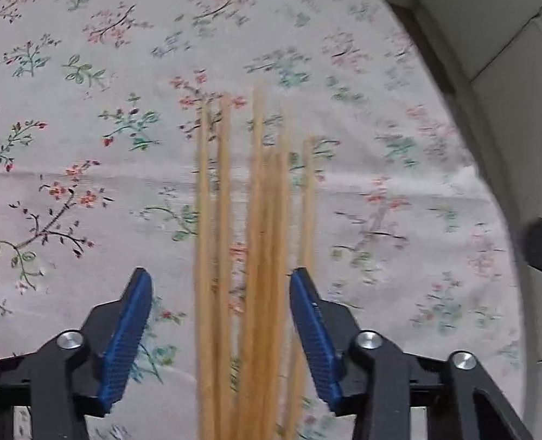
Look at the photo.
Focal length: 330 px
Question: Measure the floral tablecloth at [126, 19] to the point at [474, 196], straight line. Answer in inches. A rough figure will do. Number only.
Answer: 13

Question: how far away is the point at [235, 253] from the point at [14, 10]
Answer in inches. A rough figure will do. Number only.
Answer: 11

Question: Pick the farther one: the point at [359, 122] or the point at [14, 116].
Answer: point at [359, 122]

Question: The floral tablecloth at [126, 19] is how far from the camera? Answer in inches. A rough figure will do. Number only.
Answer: 8

